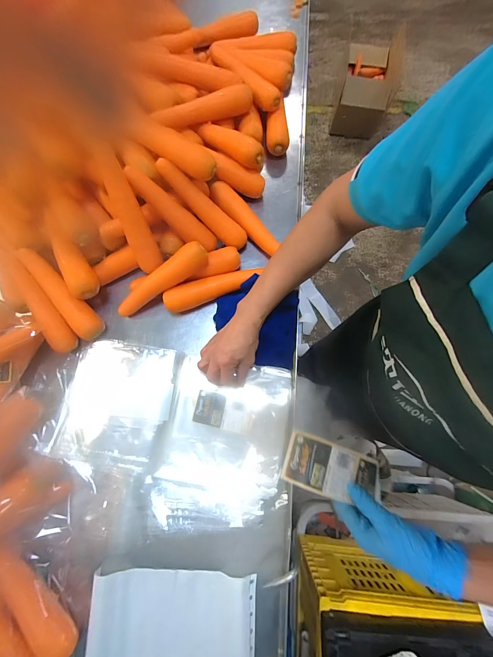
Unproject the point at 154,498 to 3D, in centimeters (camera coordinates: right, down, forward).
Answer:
(-15.1, 28.0, 44.4)

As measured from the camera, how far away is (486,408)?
23.4 cm

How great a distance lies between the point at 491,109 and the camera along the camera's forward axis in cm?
18.1

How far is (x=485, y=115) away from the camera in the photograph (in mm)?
184

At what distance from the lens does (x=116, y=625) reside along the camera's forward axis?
1.356 ft

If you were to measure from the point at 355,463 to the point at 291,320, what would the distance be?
240 mm

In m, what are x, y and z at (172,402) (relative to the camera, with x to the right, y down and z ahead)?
(-0.129, 0.127, 0.467)

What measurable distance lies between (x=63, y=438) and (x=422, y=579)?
0.522 m

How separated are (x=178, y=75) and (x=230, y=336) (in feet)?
1.721

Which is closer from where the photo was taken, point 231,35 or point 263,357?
point 263,357

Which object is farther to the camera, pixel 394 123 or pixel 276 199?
pixel 394 123

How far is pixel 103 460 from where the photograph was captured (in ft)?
1.368

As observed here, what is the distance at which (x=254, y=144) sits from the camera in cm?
50.6

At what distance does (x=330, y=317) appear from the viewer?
1.334m

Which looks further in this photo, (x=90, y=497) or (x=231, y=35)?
(x=231, y=35)

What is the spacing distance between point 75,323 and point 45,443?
0.202 m

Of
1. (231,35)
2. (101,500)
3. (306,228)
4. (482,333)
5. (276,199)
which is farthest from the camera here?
(231,35)

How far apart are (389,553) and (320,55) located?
2268 millimetres

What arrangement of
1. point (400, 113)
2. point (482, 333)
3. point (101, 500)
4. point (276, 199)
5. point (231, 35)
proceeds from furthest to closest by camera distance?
1. point (400, 113)
2. point (231, 35)
3. point (276, 199)
4. point (101, 500)
5. point (482, 333)

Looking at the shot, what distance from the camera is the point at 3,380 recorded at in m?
0.449

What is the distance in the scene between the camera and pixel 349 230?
1.257 feet

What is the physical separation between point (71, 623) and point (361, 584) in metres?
0.509

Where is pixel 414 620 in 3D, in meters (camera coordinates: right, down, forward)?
(0.271, 0.474, 0.449)
